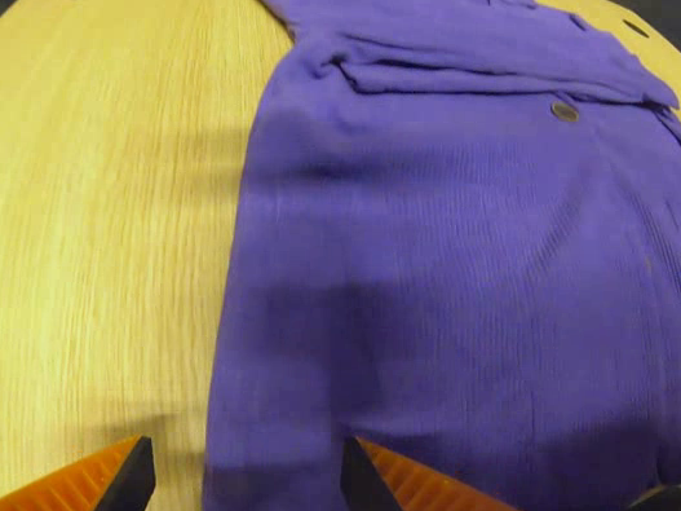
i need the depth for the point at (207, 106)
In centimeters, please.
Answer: Around 24.4 centimeters
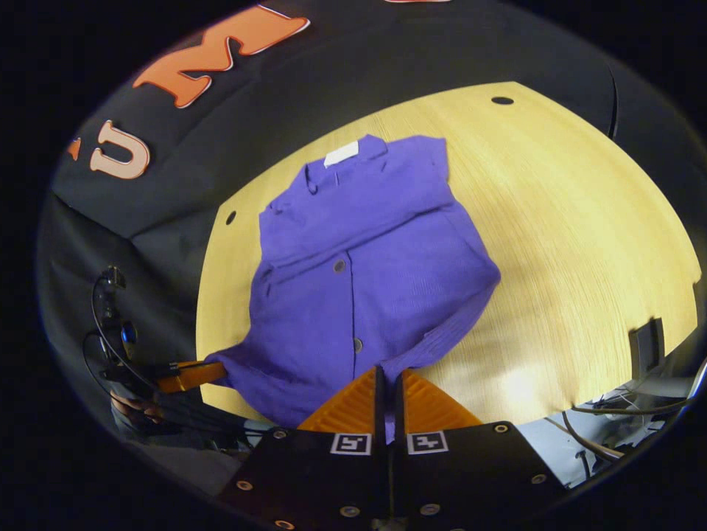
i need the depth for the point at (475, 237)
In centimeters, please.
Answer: Around 24.7 centimeters
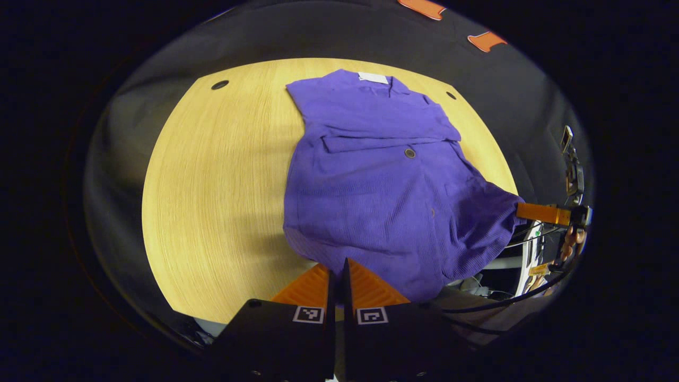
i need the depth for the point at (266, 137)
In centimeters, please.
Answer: Around 27.1 centimeters
